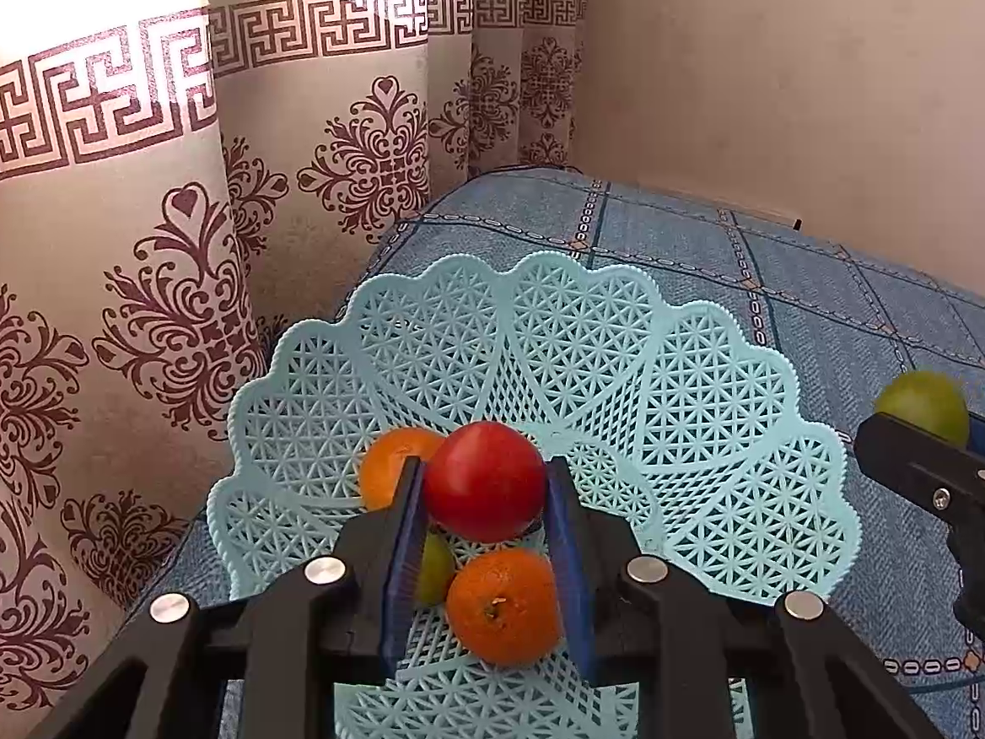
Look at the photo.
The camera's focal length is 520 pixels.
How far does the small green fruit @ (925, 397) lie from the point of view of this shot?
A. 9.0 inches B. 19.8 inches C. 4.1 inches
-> C.
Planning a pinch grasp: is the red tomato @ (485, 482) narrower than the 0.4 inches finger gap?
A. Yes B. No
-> B.
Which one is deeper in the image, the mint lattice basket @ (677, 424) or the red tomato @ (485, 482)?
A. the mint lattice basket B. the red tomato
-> A.
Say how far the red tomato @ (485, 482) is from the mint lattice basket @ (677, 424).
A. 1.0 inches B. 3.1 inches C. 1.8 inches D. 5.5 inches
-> D.
